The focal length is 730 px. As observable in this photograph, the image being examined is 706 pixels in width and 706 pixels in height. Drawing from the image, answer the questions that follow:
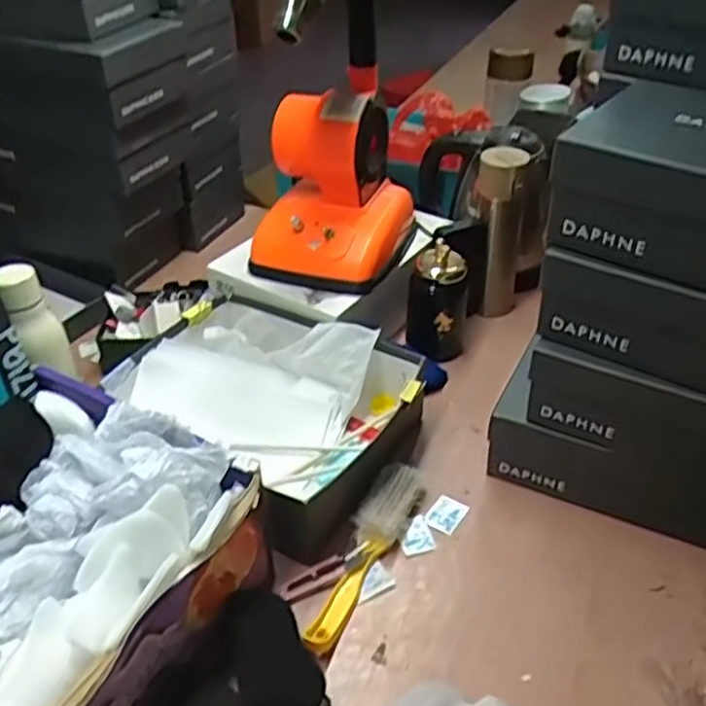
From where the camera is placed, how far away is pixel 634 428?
2.299 ft

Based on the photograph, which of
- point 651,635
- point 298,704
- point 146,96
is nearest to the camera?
point 298,704

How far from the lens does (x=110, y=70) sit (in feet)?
2.81

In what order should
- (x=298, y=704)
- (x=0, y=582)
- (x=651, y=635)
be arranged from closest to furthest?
1. (x=0, y=582)
2. (x=298, y=704)
3. (x=651, y=635)

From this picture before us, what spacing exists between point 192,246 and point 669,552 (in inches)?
33.46

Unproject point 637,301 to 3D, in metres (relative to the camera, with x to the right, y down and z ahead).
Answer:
(0.246, -0.044, 0.631)

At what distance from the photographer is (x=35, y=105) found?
0.95 metres

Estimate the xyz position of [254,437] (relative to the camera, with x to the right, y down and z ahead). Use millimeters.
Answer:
(-115, 98, 847)

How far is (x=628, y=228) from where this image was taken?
2.011 feet

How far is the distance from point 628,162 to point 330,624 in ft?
1.58

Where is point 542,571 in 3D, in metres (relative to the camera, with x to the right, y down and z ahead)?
(0.188, 0.217, 0.723)

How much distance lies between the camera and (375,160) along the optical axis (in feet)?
3.14

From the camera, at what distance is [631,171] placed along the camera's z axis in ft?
1.95

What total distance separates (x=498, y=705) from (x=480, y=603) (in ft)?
0.37

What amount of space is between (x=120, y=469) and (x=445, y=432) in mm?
410

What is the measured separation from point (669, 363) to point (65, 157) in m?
0.80

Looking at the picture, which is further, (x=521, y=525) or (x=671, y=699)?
(x=521, y=525)

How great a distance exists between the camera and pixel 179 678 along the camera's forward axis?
603mm

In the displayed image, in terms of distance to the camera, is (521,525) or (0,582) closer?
(0,582)

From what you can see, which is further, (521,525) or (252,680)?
(521,525)

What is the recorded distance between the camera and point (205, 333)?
88.7cm

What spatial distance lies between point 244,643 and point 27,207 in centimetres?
76.1

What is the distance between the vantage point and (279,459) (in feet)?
2.75
